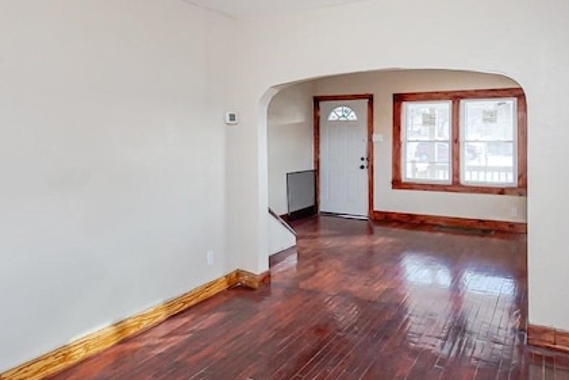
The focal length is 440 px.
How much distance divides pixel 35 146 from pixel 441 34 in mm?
2835

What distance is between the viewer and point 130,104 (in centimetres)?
325

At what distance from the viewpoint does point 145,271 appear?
3.49 metres

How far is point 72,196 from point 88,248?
0.37 metres

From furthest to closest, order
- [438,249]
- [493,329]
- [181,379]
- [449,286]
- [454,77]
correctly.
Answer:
[454,77]
[438,249]
[449,286]
[493,329]
[181,379]

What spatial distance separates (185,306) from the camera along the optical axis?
12.6 feet

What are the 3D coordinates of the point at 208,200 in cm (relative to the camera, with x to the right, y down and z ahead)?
(-68, 9, 407)

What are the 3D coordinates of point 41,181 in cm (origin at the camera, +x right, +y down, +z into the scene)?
(-147, -6, 276)

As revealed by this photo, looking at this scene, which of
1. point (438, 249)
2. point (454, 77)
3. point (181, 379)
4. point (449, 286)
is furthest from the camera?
point (454, 77)

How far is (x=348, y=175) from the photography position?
303 inches

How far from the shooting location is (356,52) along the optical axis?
352 cm

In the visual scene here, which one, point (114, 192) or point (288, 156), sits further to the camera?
point (288, 156)

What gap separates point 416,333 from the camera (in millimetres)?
3220

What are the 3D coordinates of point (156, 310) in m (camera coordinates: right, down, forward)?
(-0.99, 0.93, 3.58)

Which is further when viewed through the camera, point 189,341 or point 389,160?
point 389,160

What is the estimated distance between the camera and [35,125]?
106 inches

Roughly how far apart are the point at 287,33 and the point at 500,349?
9.84 ft

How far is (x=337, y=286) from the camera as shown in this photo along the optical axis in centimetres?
423

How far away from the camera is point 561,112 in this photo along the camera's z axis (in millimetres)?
2774

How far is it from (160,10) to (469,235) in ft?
16.1

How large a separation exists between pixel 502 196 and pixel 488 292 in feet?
9.85

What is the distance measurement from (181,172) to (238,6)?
1.50 meters

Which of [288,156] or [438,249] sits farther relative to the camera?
[288,156]
